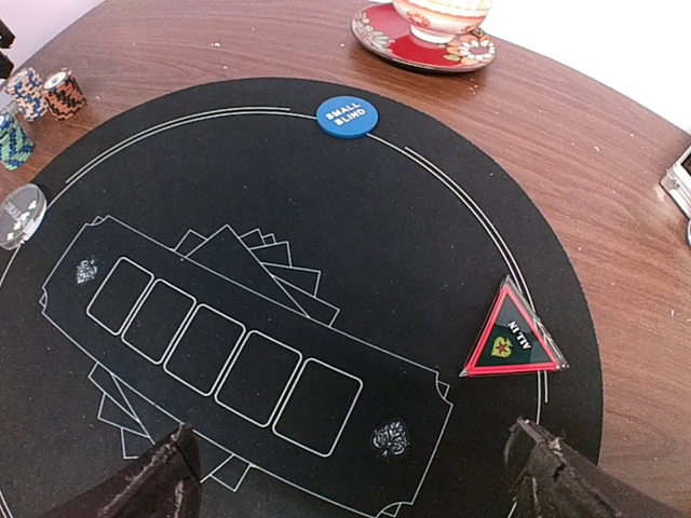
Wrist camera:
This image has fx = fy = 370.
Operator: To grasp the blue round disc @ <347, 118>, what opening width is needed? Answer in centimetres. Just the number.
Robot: 4.9
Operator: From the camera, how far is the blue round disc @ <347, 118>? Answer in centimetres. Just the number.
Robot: 27.5
